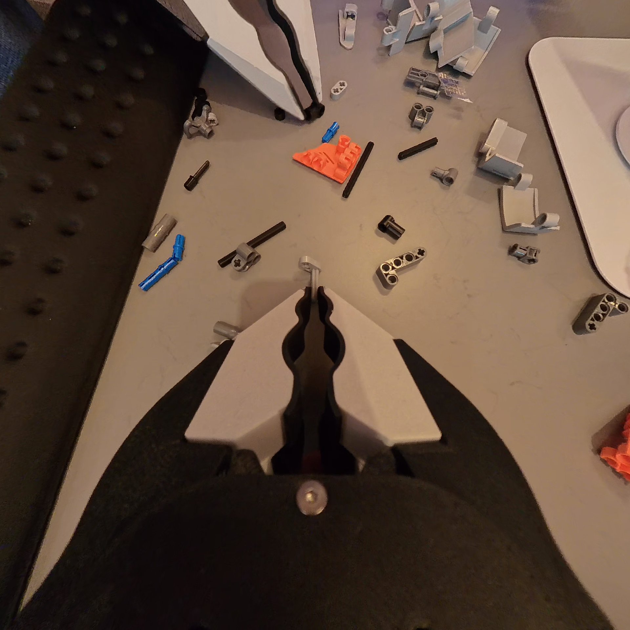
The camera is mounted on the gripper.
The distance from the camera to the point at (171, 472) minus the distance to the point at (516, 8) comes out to -17.2 cm.
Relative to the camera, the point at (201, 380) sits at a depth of 7.8 cm.
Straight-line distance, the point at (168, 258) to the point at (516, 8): 35.7 cm.
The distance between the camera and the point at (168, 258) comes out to 15.8 cm.
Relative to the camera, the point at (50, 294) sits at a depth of 12.9 cm.
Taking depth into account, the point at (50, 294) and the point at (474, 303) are 22.9 cm apart.
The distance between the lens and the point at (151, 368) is 14.2 cm.
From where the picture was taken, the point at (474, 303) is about 16.1 cm away.
